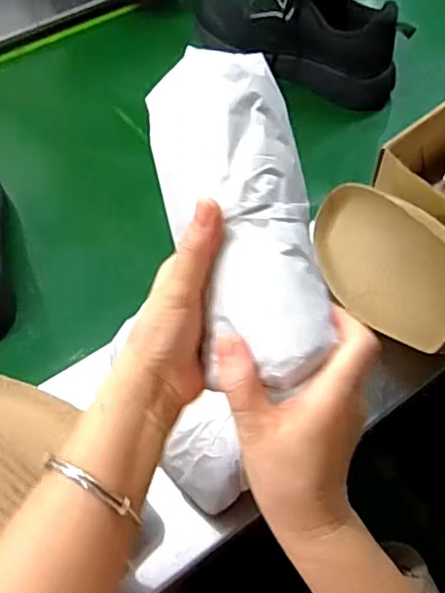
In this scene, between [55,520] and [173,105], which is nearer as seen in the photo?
[55,520]

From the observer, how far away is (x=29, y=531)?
0.31 meters

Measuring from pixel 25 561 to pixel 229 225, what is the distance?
210 millimetres

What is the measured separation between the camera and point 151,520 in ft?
1.77

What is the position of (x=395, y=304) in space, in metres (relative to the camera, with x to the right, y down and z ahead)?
(0.178, 0.009, 0.599)

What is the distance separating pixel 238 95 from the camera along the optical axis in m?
0.35

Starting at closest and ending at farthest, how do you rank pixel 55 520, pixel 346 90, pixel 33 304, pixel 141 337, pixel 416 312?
pixel 55 520 → pixel 141 337 → pixel 416 312 → pixel 33 304 → pixel 346 90

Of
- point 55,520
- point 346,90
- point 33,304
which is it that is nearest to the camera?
point 55,520

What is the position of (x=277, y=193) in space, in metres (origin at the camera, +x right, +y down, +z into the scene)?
(0.032, -0.059, 0.345)

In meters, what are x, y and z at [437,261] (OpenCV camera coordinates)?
(0.223, -0.035, 0.607)

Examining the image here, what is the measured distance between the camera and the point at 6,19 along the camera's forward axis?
1113 mm

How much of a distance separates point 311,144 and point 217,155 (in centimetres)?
53.7

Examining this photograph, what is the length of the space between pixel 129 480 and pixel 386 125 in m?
0.68

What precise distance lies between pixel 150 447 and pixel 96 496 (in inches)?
1.65

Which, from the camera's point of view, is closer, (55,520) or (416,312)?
(55,520)

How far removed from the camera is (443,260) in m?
0.61

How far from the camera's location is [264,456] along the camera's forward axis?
31.0 cm

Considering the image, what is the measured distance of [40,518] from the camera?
30.9 centimetres

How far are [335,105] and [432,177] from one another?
19.3 centimetres

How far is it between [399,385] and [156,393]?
1.096 feet

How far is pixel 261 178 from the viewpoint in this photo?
0.34 meters

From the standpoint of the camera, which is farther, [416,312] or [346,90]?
[346,90]

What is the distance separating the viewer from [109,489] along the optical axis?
32.4cm
